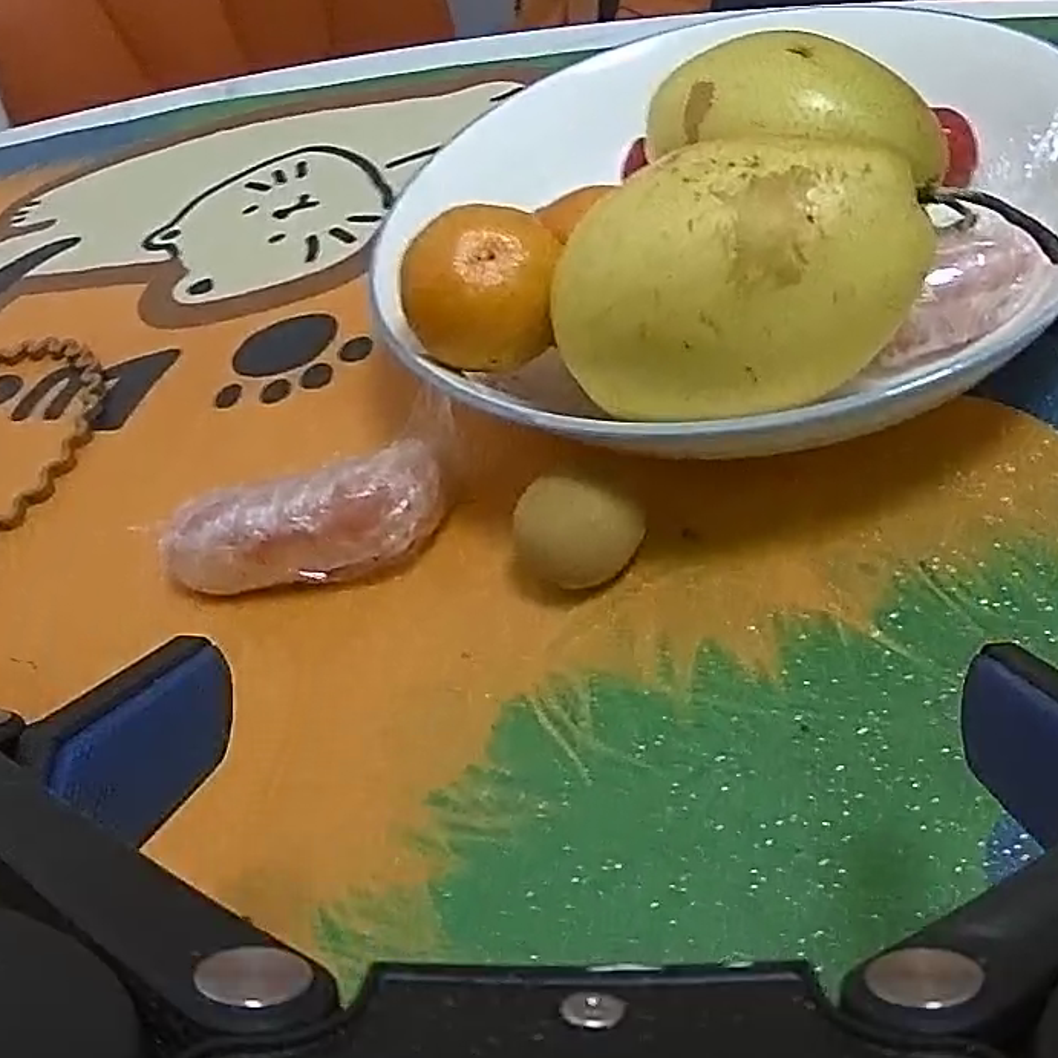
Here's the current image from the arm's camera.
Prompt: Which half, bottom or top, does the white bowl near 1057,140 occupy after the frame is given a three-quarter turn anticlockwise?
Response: Bottom.

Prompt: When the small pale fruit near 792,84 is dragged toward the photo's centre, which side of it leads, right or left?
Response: Left.

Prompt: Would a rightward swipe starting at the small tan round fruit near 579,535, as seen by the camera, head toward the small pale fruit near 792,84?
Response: Yes.

